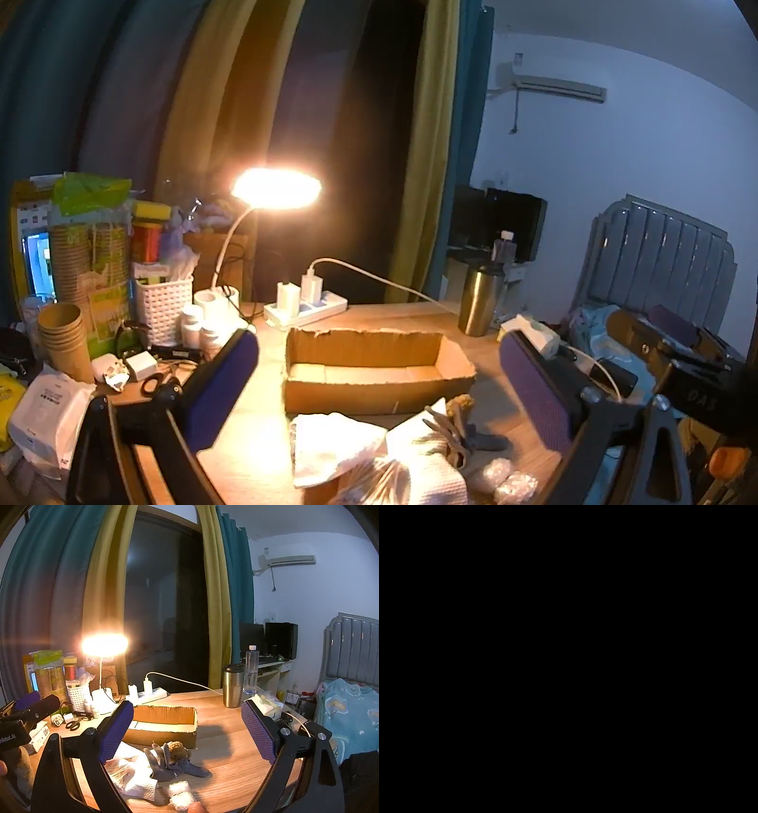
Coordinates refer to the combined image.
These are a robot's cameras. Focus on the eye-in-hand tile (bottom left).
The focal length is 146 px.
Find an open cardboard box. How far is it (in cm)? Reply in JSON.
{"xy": [163, 724], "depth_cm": 45.3}
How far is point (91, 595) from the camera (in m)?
0.591
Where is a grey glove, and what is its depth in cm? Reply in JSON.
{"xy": [173, 766], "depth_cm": 25.4}
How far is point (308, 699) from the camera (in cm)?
138.5
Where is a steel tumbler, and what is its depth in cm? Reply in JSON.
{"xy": [234, 686], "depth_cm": 52.2}
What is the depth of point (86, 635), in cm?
63.8
